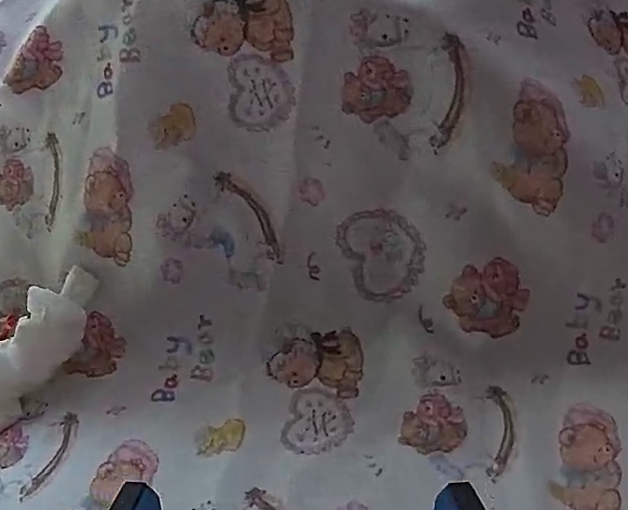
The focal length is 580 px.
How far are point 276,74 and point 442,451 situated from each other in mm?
143

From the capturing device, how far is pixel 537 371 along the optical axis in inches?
8.13

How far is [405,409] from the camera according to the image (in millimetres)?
201

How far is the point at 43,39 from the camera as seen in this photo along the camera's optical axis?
215mm

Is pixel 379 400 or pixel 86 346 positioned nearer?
pixel 379 400

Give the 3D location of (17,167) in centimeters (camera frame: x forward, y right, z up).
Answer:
(24.0, -13.5, 4.4)

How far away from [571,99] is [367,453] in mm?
150

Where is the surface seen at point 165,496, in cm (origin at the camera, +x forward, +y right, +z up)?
(18.0, -5.1, -8.1)

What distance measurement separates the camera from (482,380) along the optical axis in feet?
0.67

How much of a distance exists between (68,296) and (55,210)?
0.127 feet

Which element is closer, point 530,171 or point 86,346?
point 530,171

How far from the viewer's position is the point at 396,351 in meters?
0.22

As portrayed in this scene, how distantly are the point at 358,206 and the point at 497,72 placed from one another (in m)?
0.07

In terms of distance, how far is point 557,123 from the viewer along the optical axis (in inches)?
7.46

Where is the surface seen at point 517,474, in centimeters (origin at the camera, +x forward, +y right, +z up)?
(17.3, 6.9, -7.1)

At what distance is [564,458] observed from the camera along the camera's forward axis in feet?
0.57

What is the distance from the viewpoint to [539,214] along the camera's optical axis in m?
0.20

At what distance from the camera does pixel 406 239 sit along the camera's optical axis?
0.21 m

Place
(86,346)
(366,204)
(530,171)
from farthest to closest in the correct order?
1. (86,346)
2. (366,204)
3. (530,171)

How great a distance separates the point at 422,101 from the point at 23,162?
0.17m

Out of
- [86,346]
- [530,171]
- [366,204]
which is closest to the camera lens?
[530,171]

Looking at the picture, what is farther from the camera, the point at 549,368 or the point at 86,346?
the point at 86,346

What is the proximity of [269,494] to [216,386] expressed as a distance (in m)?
0.05
